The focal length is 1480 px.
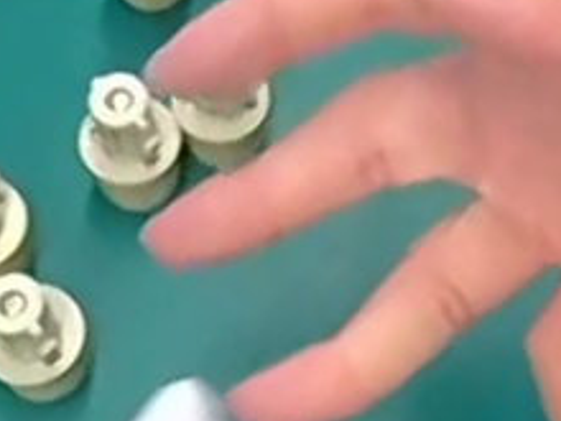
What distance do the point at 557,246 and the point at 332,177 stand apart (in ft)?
0.151

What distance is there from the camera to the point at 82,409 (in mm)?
371

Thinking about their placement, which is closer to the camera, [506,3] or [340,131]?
[506,3]

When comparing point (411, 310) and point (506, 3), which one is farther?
point (411, 310)

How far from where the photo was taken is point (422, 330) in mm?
275

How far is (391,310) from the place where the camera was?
0.276 m

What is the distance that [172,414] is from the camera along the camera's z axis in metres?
0.261

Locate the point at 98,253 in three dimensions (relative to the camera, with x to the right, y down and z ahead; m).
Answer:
(-0.046, 0.011, 0.382)

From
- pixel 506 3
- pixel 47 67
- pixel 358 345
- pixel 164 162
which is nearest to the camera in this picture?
pixel 506 3

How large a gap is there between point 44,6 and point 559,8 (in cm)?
22.2

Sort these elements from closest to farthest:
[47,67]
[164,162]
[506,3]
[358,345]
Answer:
[506,3], [358,345], [164,162], [47,67]

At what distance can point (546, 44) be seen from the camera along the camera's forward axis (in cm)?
21.7

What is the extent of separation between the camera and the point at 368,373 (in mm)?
274

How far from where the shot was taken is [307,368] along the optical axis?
0.277 meters

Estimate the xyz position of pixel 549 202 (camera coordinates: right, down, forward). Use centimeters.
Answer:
(5.0, -0.1, 27.4)

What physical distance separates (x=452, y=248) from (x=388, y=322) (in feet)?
0.060

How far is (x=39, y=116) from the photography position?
39.7cm

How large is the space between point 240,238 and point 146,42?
0.128 m

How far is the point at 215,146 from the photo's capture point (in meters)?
0.376

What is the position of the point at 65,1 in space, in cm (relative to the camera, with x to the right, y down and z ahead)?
(-5.8, -5.7, 41.0)

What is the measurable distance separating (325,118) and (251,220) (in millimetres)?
25

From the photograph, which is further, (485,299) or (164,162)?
(164,162)

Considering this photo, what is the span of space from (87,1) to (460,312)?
177 mm
